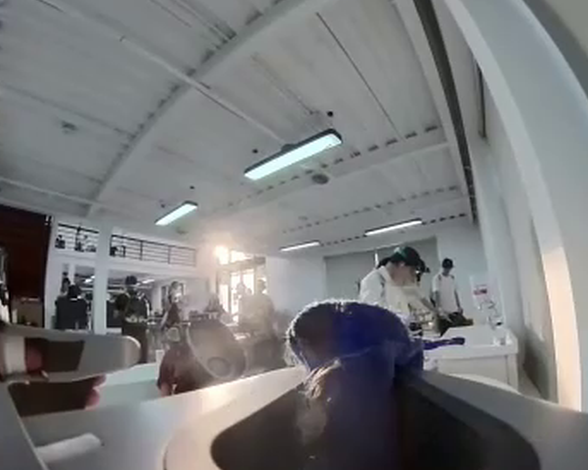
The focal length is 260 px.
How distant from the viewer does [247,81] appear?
6.735ft

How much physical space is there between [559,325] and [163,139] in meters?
3.40

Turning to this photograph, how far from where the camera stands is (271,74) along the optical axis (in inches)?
78.01

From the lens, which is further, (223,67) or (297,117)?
(297,117)

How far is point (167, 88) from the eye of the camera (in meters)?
2.08

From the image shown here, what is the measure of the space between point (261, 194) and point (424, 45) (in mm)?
3069

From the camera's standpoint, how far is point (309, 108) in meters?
2.35

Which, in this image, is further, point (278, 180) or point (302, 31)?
point (278, 180)

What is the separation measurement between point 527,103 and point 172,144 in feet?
10.52

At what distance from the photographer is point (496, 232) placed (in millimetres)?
1746

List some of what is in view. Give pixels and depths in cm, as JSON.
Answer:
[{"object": "crumpled dark-blue cloth", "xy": [348, 441], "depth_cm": 7.7}]

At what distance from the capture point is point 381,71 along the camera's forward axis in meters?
1.84

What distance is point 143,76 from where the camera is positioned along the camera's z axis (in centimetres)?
192.7

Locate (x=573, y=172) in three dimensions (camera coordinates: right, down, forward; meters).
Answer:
(0.537, -0.135, 0.315)

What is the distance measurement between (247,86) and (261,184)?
178.5 cm

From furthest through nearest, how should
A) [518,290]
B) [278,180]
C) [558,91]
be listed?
[278,180] → [518,290] → [558,91]

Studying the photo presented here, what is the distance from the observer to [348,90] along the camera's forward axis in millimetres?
2091

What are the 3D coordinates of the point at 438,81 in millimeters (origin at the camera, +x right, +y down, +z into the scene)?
(1059, -1230, 1636)
